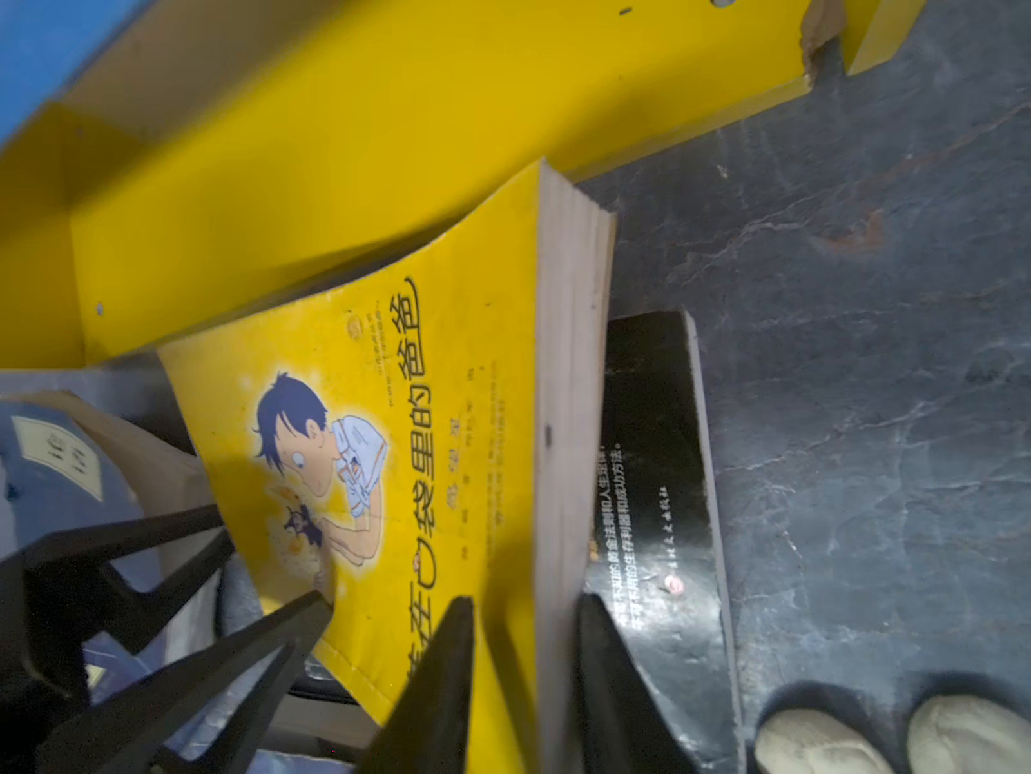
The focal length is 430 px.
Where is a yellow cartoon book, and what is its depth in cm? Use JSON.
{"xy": [393, 409], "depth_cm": 13.5}
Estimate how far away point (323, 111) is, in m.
0.21
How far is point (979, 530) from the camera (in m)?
0.13
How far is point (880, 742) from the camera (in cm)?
14.3
